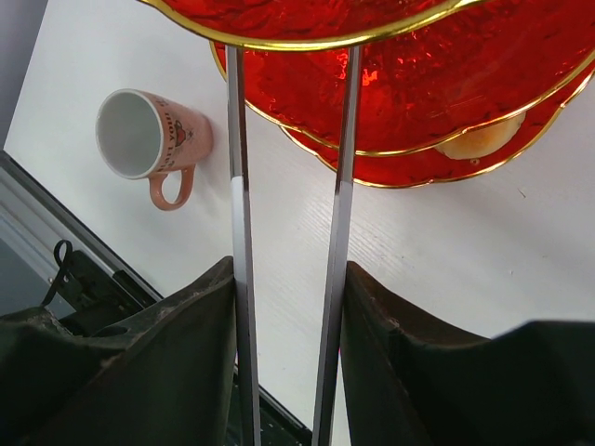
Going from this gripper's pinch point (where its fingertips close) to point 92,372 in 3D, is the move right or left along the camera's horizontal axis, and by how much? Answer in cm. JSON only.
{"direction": "left", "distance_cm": 2.1}

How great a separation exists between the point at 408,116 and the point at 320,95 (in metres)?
0.045

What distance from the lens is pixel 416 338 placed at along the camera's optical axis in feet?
0.213

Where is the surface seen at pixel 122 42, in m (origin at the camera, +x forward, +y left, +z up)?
(0.375, 0.179, 0.185)

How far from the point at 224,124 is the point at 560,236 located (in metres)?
0.295

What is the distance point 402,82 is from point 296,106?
5.3cm

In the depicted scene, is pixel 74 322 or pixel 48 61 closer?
pixel 74 322

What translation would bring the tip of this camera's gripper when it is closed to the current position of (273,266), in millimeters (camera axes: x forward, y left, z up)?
(207, 18, -26)

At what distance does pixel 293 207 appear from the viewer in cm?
33.9

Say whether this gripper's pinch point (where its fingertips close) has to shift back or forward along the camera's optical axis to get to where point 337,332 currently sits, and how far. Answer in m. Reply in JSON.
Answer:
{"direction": "back", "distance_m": 0.030}

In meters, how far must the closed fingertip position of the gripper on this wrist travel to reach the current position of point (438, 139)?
0.085

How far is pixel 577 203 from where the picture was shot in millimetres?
260

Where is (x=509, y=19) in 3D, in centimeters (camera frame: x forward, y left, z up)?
(15.2, -9.0, 8.5)

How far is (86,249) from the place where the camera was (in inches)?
17.30

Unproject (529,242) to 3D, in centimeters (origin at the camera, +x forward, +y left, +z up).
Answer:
(27.5, -17.8, -1.7)

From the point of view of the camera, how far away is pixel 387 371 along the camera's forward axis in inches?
2.56

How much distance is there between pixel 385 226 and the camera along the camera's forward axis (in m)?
0.312

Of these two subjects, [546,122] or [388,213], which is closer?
[546,122]

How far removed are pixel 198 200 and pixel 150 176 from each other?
0.089 metres

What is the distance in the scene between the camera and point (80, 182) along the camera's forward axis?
1.409 feet

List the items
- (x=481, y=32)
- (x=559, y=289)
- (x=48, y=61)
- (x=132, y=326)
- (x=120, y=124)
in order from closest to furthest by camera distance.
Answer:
(x=132, y=326)
(x=481, y=32)
(x=559, y=289)
(x=120, y=124)
(x=48, y=61)

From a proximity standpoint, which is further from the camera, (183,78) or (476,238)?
(183,78)

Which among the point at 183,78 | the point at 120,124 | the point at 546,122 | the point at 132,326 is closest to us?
the point at 132,326

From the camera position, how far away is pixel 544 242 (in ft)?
0.891

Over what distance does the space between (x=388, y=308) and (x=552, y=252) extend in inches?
9.79

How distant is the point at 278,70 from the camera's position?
0.603ft

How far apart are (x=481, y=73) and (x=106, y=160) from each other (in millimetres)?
272
